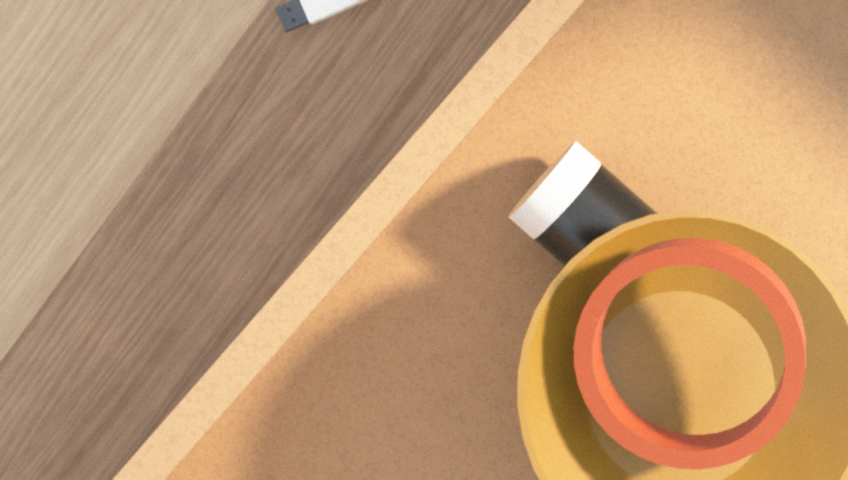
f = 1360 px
Estimate the camera's range to the surface at (x=741, y=82). Report lengths in inches.

25.0

What is the true 3D distance from the surface at (x=423, y=239) to the surface at (x=540, y=274)? Report lengths in inches.

2.3

The surface at (x=601, y=249): more than 9 in from the lens or not? True or false?

true

please estimate depth for the surface at (x=540, y=274)
Report lengths in inches.

25.2

